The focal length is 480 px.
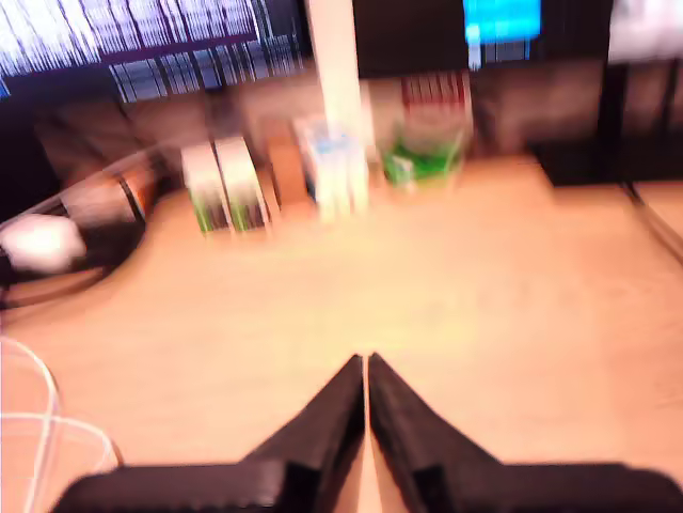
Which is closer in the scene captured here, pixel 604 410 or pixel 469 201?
pixel 604 410

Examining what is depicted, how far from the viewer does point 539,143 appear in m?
0.60

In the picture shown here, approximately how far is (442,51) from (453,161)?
137 millimetres

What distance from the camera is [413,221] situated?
0.48m

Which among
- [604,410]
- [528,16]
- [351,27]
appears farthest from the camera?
[351,27]

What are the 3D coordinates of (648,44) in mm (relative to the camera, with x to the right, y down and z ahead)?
(260, -196, 427)

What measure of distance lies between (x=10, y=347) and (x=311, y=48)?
0.39 meters

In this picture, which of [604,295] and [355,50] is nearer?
[604,295]

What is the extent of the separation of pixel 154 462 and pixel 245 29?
0.40m

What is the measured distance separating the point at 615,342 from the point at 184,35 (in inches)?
17.56

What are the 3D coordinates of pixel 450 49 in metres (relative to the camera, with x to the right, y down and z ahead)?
(0.089, -0.200, 0.447)

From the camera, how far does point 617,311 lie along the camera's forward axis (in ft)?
1.08

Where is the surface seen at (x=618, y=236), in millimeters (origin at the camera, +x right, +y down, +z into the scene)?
(223, -25, 409)

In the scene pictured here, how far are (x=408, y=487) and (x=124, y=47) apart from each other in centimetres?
48.8

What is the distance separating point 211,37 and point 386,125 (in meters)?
0.21

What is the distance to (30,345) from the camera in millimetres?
375

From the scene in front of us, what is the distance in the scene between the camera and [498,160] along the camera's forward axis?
0.58 m

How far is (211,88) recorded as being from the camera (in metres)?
0.50

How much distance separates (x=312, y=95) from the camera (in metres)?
0.56

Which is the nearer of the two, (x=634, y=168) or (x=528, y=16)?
(x=528, y=16)

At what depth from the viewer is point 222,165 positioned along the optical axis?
52.0 centimetres

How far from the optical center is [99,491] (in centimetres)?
5.5

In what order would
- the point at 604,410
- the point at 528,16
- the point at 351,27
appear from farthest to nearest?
the point at 351,27 → the point at 528,16 → the point at 604,410
